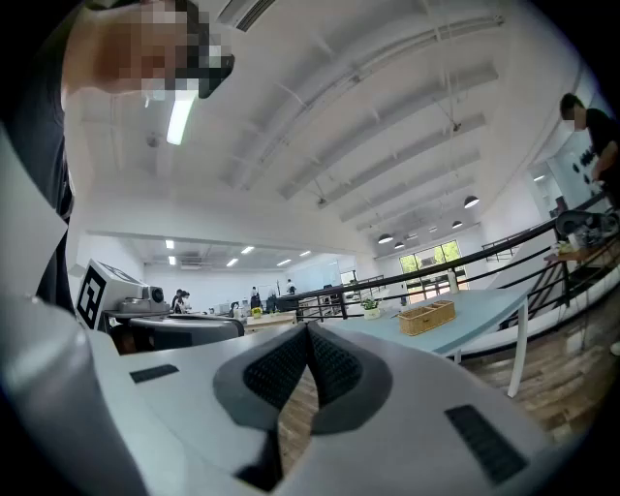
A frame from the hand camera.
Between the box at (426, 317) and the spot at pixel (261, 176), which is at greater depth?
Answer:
the spot at pixel (261, 176)
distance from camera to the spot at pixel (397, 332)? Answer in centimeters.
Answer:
around 64.4 centimeters
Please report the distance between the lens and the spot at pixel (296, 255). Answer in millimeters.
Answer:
around 5809 millimeters
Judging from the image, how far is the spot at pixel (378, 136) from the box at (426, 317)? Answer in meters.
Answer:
around 3.559 meters
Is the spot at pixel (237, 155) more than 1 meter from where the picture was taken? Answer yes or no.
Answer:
yes
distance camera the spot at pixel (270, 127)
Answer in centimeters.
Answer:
around 182.7 centimeters
